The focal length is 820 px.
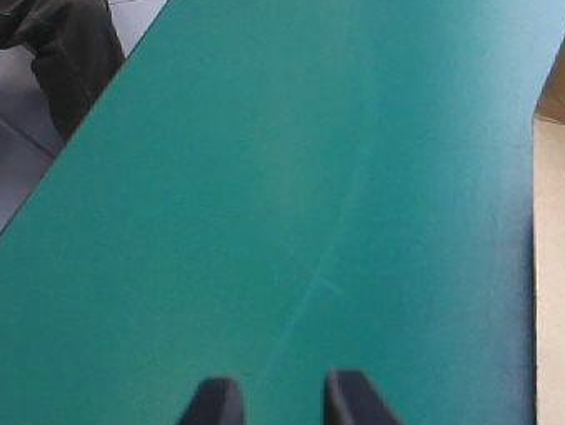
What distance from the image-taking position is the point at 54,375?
38.5 cm

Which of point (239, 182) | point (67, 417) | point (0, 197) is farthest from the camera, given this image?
point (0, 197)

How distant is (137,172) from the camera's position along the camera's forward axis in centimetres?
50.6

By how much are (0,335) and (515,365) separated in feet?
0.81

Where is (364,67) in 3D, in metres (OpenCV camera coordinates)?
(0.056, -0.099, 0.565)

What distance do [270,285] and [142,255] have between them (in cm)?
7.8

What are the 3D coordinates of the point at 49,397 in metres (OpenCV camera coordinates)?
(-0.106, 0.084, 0.375)

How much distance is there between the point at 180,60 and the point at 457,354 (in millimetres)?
343

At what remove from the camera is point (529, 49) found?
55.1 centimetres

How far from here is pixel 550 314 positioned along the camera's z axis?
368 millimetres

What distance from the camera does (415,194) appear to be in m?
0.45

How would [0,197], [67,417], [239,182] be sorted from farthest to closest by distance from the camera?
[0,197] > [239,182] > [67,417]

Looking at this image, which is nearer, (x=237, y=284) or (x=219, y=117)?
(x=237, y=284)

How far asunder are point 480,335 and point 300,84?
25.3 centimetres

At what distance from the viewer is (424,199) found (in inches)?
17.57

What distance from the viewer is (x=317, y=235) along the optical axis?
17.15 inches

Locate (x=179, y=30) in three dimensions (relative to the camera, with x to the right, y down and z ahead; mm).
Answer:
(-82, -144, 652)

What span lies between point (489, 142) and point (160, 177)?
0.20 meters

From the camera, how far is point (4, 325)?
0.42 meters

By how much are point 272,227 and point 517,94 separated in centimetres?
18.3

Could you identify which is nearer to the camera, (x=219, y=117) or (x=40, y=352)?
(x=40, y=352)

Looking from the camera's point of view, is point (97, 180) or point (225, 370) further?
point (97, 180)

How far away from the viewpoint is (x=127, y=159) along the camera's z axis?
0.52 meters
